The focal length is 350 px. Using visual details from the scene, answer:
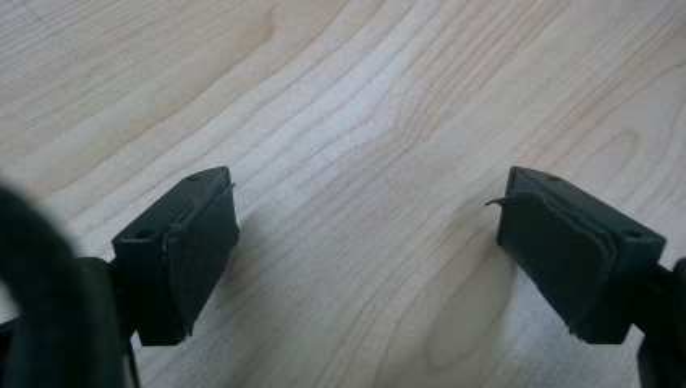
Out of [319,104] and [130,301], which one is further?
[319,104]

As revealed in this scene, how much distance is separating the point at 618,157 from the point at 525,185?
56mm

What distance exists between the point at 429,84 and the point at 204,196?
8.8 centimetres

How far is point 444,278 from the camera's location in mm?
97

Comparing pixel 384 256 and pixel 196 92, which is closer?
pixel 384 256

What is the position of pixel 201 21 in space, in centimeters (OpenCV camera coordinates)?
(-5.5, -6.8, 13.7)

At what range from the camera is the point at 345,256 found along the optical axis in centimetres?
9.9

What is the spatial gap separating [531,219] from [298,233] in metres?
0.06

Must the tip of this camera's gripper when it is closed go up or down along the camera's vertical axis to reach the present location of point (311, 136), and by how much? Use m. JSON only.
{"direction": "up", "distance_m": 0.025}

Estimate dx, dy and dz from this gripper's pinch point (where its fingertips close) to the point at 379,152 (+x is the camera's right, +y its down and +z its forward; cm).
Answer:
(0.2, -2.0, 0.1)

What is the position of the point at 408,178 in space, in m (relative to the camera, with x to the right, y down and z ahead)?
(0.021, -0.005, 0.109)

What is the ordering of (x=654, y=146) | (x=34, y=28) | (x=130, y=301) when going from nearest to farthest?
(x=130, y=301) < (x=654, y=146) < (x=34, y=28)

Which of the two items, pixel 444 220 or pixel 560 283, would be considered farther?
pixel 444 220

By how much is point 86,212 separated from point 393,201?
92 millimetres

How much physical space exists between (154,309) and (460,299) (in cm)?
7.4

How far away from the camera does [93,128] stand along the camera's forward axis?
0.382ft

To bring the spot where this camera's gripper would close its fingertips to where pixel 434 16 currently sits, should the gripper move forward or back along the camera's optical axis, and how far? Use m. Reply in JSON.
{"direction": "forward", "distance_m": 0.027}

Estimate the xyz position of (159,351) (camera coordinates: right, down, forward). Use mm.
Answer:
(-46, 40, 88)

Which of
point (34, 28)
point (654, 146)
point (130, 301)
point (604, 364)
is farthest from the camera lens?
point (34, 28)

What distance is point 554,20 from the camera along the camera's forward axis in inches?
5.48

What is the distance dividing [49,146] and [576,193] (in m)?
0.15

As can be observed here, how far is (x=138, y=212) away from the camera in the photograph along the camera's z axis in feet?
0.34

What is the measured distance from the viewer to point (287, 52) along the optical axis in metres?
0.13

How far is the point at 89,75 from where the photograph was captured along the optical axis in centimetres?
12.6

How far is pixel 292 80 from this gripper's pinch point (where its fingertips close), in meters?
0.06

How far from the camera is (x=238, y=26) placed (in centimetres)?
13.6

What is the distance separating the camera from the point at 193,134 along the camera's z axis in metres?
0.12
